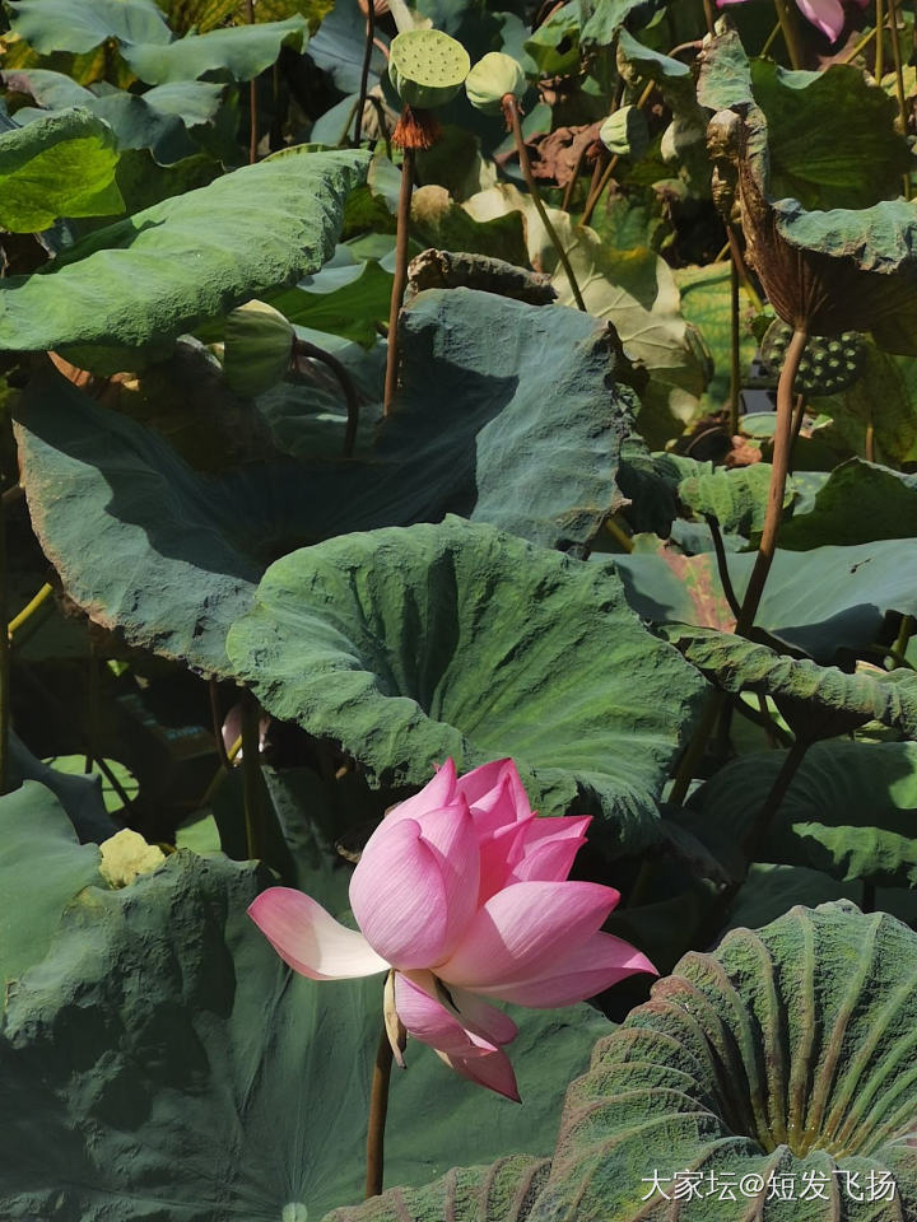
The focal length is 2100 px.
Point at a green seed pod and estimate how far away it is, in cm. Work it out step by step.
Pixel: (817, 359)
Edge pixels: (760, 348), (864, 369)
Size in pixels = √((864 − 760)² + (369 − 348)²) = 106 px
Real size ≈ 9.9 cm
Depth = focal length × real size ÷ size in pixels = 2100 × 9.9 ÷ 106 = 196.1 cm
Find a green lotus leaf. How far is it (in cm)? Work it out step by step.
Pixel: (261, 513)
Edge pixels: (42, 544), (618, 396)
Size in pixels = √((618 − 42)² + (544 − 396)²) = 595 px
Real size ≈ 47.2 cm
Depth = focal length × real size ÷ size in pixels = 2100 × 47.2 ÷ 595 = 166.6 cm
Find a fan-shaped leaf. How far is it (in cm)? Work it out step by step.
Pixel: (471, 667)
Edge pixels: (257, 602), (685, 728)
Size in pixels = √((685 − 257)² + (728 − 602)²) = 446 px
Real size ≈ 30.7 cm
Depth = focal length × real size ÷ size in pixels = 2100 × 30.7 ÷ 446 = 144.6 cm
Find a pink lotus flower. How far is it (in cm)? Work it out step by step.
Pixel: (462, 920)
Edge pixels: (260, 924), (608, 913)
Size in pixels = √((608 − 260)² + (924 − 913)²) = 348 px
Real size ≈ 18.1 cm
Depth = focal length × real size ÷ size in pixels = 2100 × 18.1 ÷ 348 = 109.2 cm
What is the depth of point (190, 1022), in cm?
134.2
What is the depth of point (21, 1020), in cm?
129.5
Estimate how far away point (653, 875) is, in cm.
163.6
